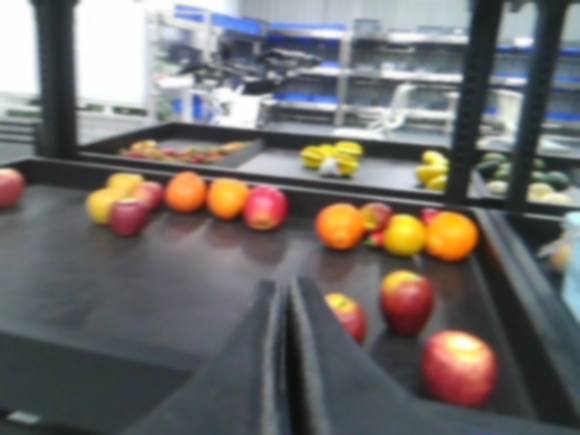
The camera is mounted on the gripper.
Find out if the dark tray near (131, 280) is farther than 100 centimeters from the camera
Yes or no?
no
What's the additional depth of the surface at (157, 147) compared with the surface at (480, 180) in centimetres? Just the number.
51.3
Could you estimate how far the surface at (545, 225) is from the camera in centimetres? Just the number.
103.2
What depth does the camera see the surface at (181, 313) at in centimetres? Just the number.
70.3
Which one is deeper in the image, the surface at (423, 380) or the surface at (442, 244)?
surface at (442, 244)
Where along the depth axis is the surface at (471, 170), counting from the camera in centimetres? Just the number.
108.0
